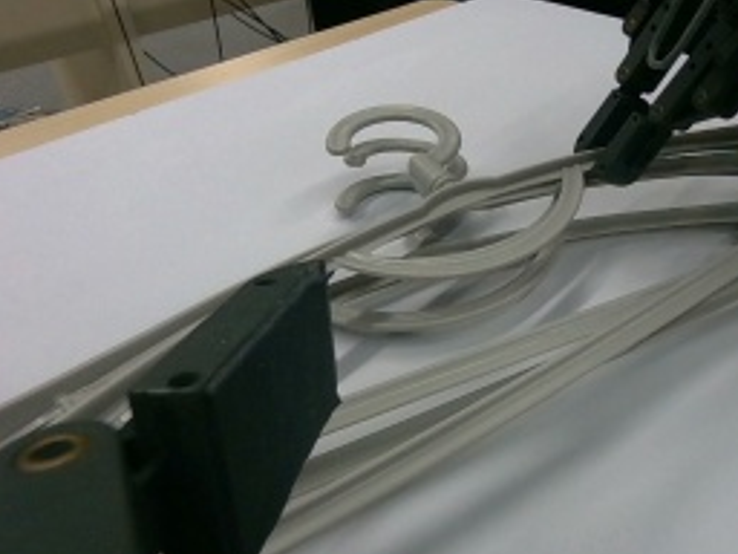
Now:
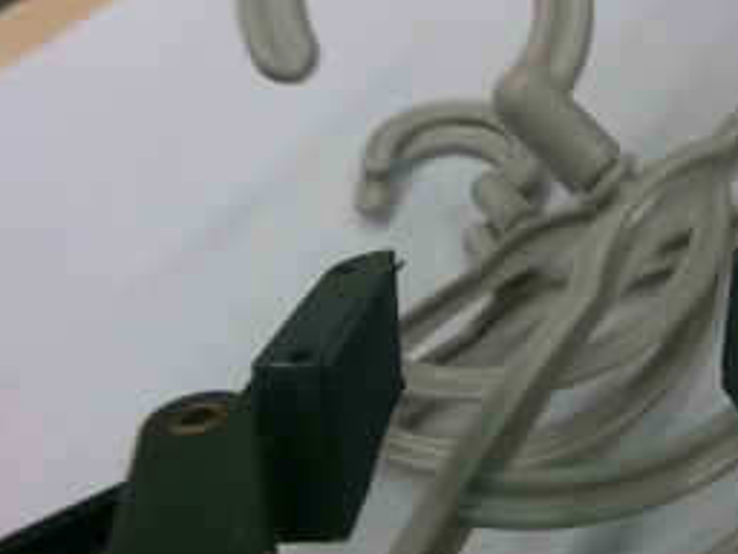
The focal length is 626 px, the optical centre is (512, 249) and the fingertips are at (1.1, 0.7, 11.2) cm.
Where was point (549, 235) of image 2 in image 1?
[465, 195]
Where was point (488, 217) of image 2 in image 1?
[420, 190]
